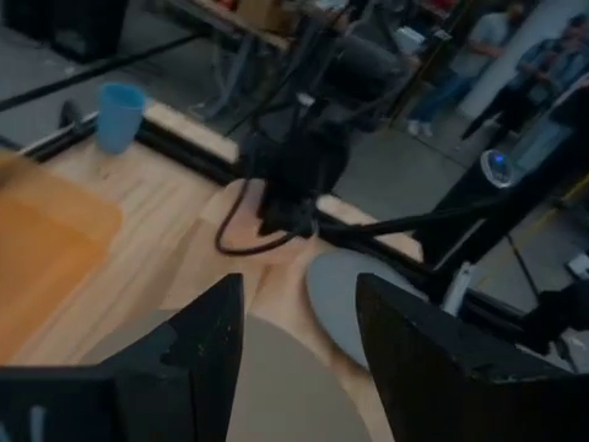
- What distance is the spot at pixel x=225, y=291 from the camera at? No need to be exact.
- Around 0.1 meters
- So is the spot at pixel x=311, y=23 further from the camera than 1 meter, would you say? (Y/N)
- Y
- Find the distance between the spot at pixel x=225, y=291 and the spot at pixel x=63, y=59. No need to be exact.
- Around 3.1 meters
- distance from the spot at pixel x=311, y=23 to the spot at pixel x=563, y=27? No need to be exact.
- Around 3.6 meters
